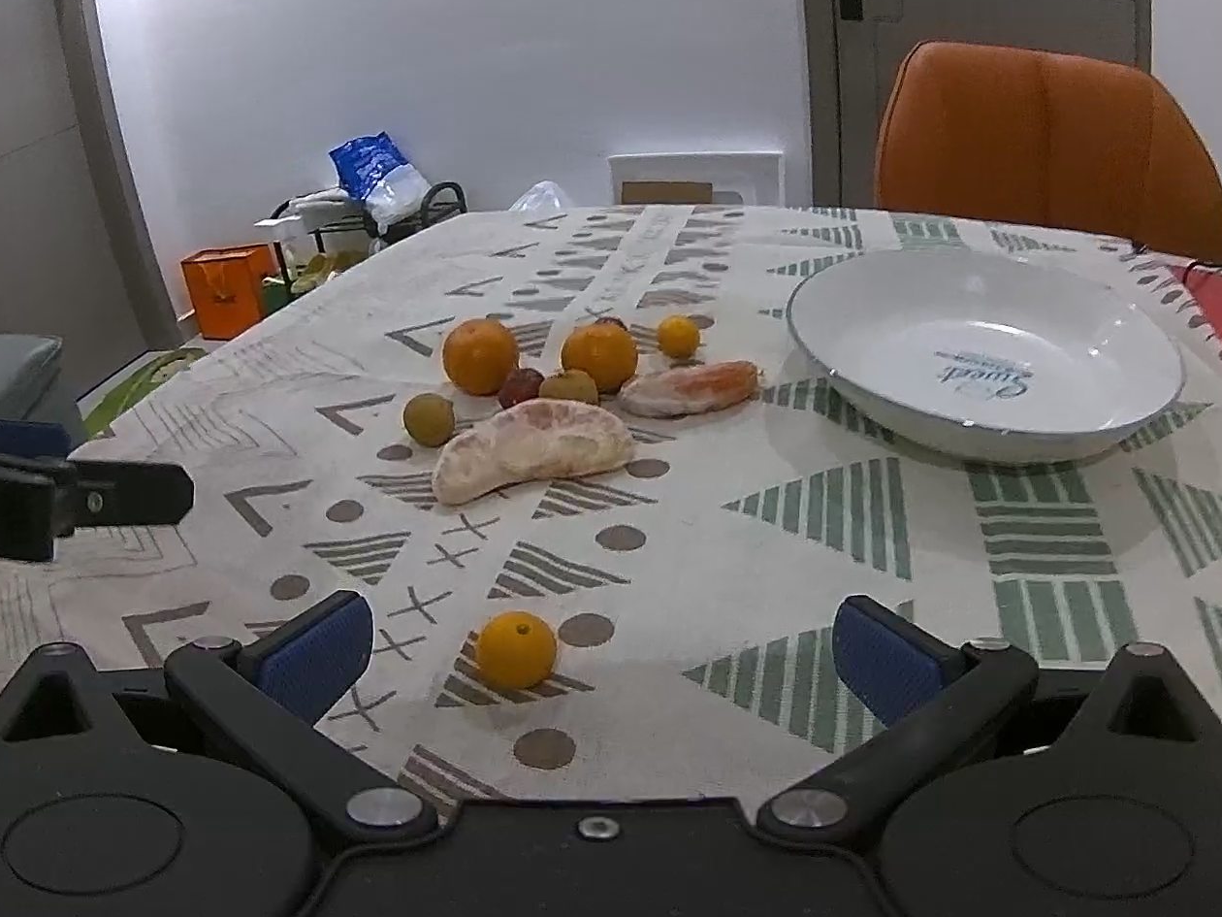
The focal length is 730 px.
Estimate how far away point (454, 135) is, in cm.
197.4
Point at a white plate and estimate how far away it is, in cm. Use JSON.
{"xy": [1001, 360], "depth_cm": 34.5}
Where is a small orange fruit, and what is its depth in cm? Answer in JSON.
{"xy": [478, 351], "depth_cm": 37.3}
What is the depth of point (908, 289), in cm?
39.0
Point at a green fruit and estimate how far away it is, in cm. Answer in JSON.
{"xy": [430, 412], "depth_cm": 34.4}
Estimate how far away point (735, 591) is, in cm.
24.4
